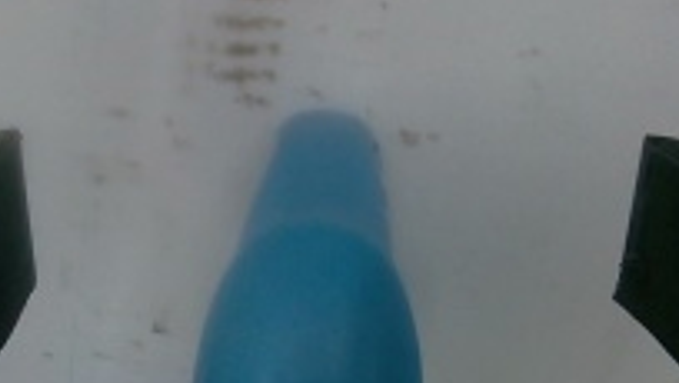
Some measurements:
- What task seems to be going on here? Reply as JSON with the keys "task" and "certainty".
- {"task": "possibly lining up the gripper to grasp a blue tapered object", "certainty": "low"}
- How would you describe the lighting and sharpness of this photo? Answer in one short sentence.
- The photo is dim and rather soft, with little fine detail.
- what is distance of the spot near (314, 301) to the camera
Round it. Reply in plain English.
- 16cm or so.
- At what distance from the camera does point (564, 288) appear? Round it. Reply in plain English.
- I'd say 33cm.
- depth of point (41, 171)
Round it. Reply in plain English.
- Around 31cm.
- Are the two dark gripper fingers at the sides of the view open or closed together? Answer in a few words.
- Open, spread wide apart
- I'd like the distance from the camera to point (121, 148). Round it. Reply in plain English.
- Point (121, 148) sits about 31cm away.
